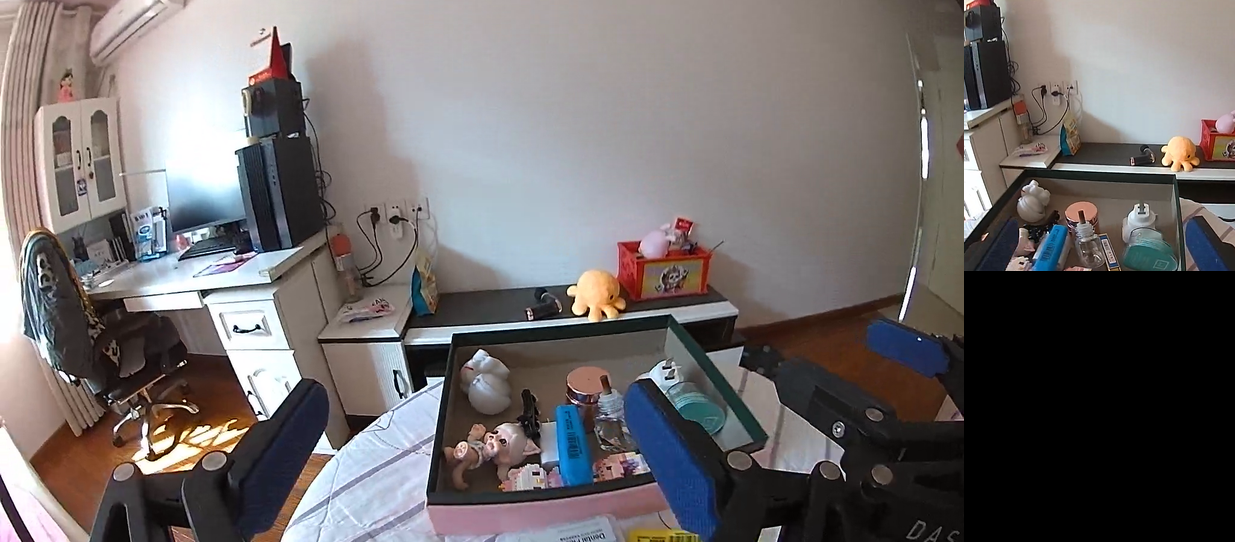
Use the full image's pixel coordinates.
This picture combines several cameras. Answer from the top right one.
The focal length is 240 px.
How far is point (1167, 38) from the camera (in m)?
1.125
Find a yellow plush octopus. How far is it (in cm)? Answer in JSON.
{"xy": [1179, 152], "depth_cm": 107.5}
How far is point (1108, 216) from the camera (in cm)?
38.0
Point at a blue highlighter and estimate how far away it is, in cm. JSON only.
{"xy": [1049, 252], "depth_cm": 26.9}
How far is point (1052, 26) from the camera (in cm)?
120.7
